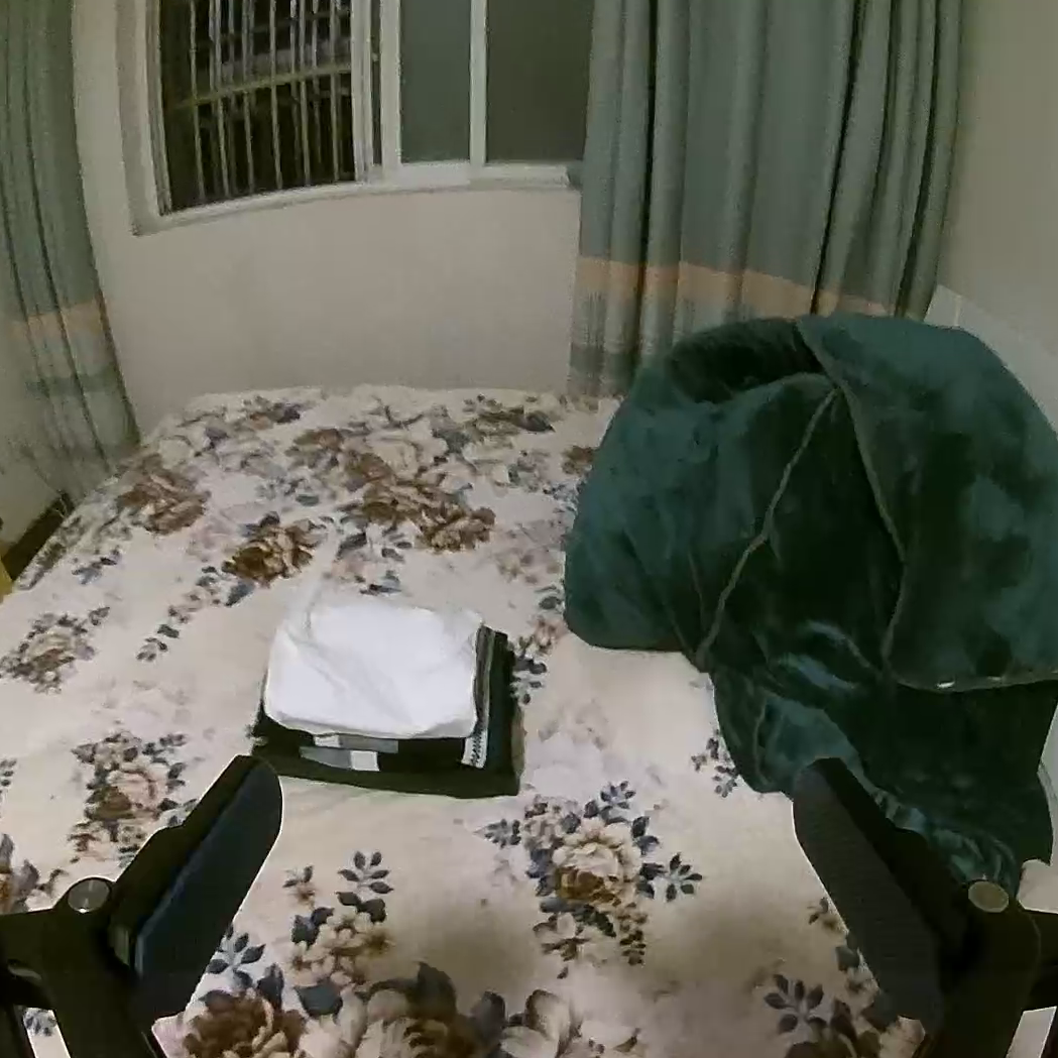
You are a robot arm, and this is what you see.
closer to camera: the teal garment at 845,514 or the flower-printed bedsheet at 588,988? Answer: flower-printed bedsheet
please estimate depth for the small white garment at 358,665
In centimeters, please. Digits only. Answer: 62.5
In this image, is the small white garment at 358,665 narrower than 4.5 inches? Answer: No
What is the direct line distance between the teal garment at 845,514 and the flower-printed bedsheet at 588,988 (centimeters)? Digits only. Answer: 56.8
